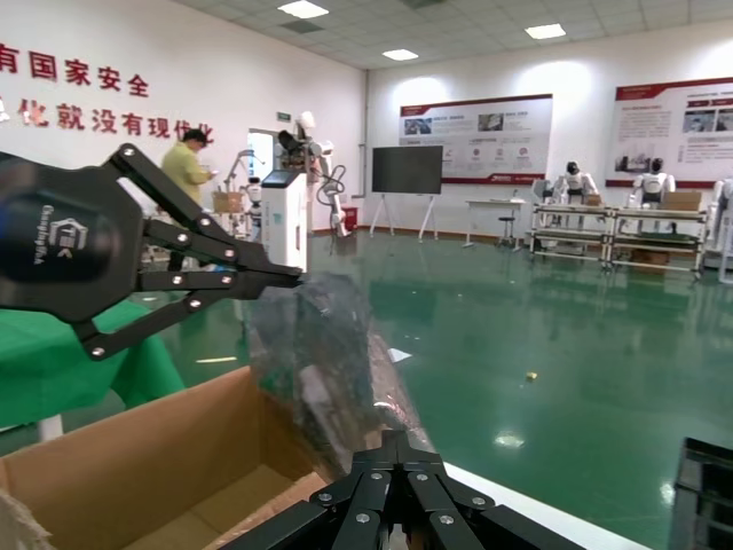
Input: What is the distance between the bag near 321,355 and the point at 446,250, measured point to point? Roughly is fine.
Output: About 21 feet, straight-line.
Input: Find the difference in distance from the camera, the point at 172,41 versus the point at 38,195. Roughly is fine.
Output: 17 feet farther.
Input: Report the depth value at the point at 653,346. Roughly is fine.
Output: Close to 10 feet.
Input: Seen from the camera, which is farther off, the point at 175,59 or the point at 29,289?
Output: I think the point at 175,59.
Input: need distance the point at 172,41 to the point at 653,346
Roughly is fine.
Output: About 19 feet.
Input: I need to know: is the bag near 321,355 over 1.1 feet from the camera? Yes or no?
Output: No
